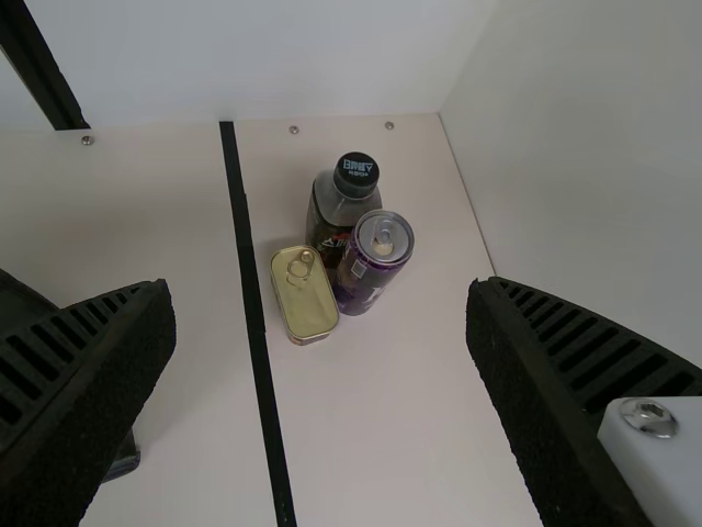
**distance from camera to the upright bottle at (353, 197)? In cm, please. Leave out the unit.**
39.4

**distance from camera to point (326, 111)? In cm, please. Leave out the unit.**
60.4

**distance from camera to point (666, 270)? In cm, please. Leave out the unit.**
34.5

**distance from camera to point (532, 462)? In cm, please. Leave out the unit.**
7.7

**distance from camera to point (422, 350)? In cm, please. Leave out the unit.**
50.6

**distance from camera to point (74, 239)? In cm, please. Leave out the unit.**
47.8

